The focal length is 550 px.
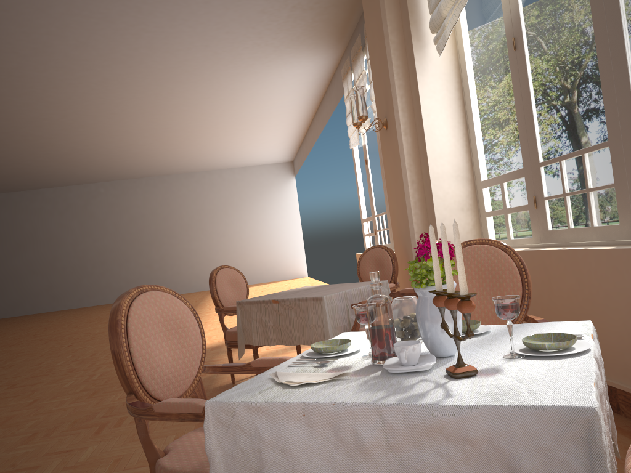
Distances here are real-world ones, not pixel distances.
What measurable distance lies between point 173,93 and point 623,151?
8.44 metres

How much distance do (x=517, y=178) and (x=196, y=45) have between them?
558 cm

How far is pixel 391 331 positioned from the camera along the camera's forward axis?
4.32 ft

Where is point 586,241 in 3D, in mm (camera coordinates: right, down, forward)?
(1461, -8, 2940)

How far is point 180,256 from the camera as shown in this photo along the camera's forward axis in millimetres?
18230

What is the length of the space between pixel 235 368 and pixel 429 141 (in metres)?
2.84

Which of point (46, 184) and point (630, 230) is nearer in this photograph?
point (630, 230)

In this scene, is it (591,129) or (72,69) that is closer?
(591,129)

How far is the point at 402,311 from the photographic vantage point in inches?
55.2

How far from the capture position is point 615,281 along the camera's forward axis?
2.52m

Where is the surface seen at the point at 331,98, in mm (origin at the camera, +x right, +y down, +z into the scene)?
(306, -2716, 10235)

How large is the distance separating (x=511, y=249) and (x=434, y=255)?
3.48 feet

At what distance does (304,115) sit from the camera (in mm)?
12497

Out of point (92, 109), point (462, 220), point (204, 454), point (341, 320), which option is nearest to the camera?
point (204, 454)

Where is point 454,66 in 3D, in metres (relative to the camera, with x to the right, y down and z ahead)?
(1.08, -1.37, 4.25)

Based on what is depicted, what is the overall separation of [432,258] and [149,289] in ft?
3.34

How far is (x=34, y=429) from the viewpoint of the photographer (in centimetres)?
370

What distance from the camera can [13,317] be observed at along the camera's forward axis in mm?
17283

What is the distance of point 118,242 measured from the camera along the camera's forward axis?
18.0 metres

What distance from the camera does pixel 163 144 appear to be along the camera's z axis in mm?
13592

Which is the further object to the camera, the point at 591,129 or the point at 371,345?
the point at 591,129

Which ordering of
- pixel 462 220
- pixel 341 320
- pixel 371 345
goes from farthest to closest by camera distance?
pixel 462 220
pixel 341 320
pixel 371 345

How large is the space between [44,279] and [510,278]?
1831 cm
